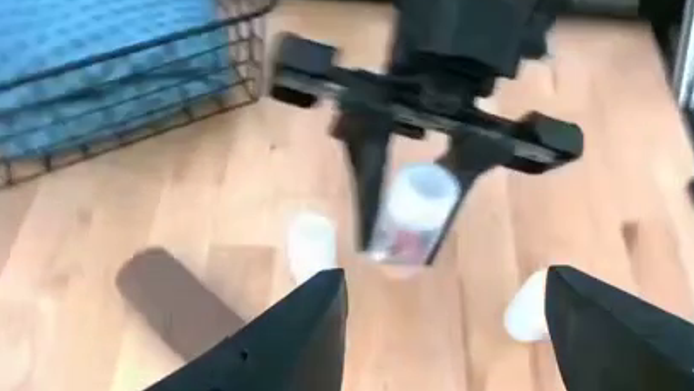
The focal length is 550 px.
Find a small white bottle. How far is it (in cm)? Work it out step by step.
Position in the image: (423, 190)
Opposite edges: (383, 204), (440, 232)
Size in the image = √((440 − 383)² + (232 − 204)²) = 64 px
Real size ≈ 3.2 cm
Distance from the camera = focal length × real size / size in the image = 550 × 3.2 / 64 = 27.5 cm
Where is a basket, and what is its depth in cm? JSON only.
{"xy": [57, 14], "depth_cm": 40.4}
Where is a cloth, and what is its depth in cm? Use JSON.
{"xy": [0, 23], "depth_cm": 38.3}
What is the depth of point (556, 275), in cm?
10.3
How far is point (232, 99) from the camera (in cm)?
48.7
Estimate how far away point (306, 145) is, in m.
0.470
